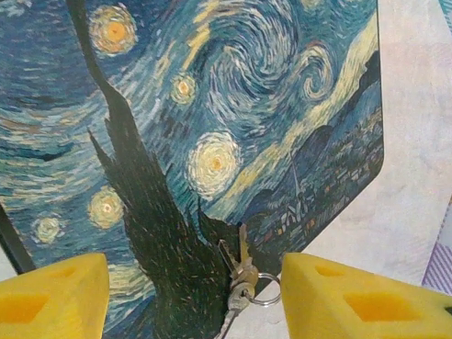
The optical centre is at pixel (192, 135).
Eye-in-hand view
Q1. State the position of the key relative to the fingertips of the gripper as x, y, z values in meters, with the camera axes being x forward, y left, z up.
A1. (0.092, -0.022, -0.045)

